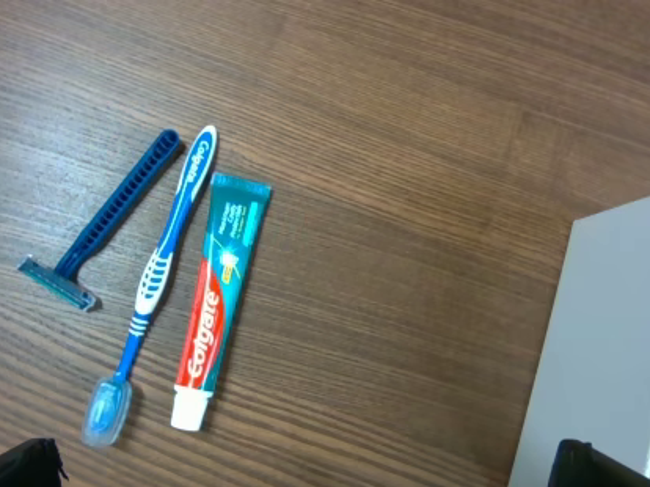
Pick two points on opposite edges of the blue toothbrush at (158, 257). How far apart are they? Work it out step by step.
Actual span ~ 18.2 cm
Endpoints: (95, 445), (201, 131)
Span in the image = sqrt((201 - 95)**2 + (445 - 131)**2) = 331 px
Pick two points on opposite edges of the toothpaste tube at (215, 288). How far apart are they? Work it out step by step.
Actual span ~ 14.4 cm
Endpoints: (180, 429), (243, 179)
Span in the image = sqrt((243 - 180)**2 + (429 - 179)**2) = 258 px
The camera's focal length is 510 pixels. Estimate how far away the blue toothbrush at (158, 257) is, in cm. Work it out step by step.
Distance from the camera = focal length * actual span / span in the image = 510 * 18.2 / 331 = 28.0 cm
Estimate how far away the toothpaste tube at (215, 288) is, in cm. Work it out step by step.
Distance from the camera = focal length * actual span / span in the image = 510 * 14.4 / 258 = 28.5 cm
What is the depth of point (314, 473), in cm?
29.3
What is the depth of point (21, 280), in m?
0.285
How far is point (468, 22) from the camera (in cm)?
32.8
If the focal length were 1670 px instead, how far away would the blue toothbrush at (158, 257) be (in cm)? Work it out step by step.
Distance from the camera = focal length * actual span / span in the image = 1670 * 18.2 / 331 = 91.8 cm
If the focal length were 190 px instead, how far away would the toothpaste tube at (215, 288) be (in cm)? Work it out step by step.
Distance from the camera = focal length * actual span / span in the image = 190 * 14.4 / 258 = 10.6 cm
